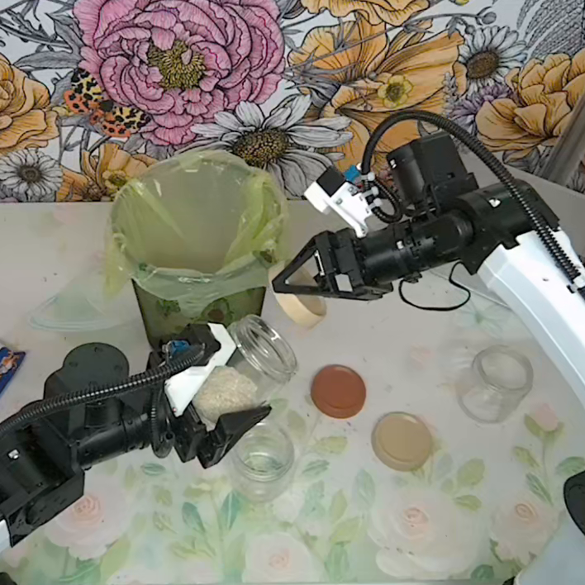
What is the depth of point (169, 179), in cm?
91.0
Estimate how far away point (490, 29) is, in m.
1.001
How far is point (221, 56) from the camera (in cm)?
103.2
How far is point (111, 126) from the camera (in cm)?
113.3
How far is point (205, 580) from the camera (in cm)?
80.9
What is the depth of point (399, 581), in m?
0.810
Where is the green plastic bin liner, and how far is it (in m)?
(201, 230), 0.938 m
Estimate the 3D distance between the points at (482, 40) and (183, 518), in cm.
86.8
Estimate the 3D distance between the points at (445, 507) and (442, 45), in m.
0.707
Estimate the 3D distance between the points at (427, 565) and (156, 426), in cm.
46.6
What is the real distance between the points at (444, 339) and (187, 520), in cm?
50.6
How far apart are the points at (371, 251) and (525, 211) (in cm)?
17.1
